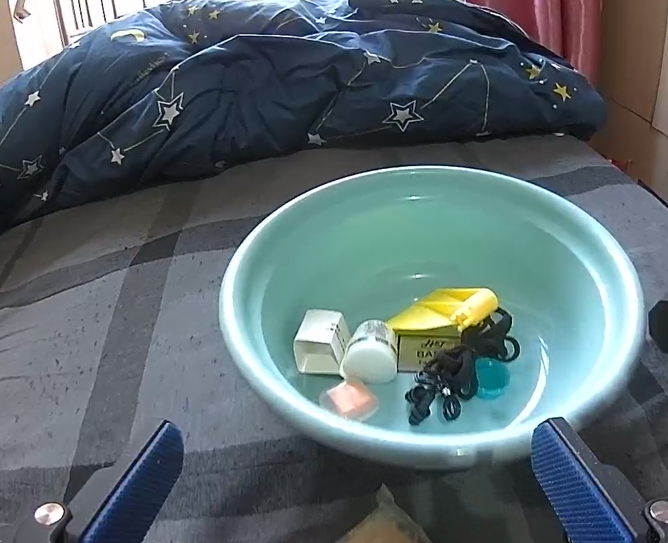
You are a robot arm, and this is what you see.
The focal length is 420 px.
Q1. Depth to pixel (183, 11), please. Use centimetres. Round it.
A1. That's 67 centimetres.

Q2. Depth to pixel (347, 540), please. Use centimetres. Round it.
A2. That's 19 centimetres.

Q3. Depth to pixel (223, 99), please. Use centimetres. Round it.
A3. That's 56 centimetres.

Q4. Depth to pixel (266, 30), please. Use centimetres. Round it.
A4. That's 62 centimetres.

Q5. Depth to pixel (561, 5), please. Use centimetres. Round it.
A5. That's 87 centimetres.

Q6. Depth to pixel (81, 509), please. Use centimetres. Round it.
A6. That's 6 centimetres.

